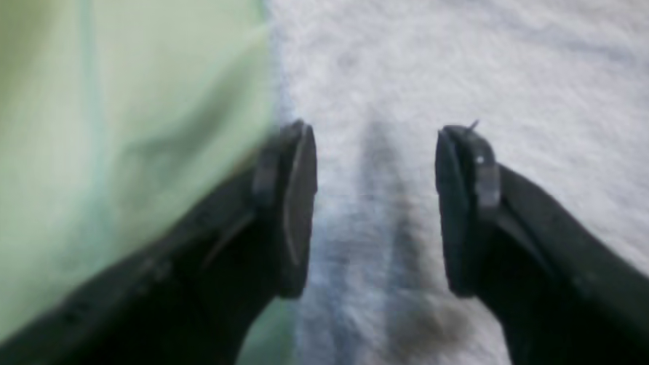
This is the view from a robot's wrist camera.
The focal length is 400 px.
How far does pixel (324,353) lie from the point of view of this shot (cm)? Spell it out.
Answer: Fourteen centimetres
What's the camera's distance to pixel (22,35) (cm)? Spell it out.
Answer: Seventeen centimetres
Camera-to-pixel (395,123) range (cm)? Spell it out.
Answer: Sixteen centimetres
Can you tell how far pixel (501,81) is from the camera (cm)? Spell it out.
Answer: Seventeen centimetres
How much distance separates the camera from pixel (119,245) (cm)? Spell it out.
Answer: Fifteen centimetres
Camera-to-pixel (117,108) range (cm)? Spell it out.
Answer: Sixteen centimetres
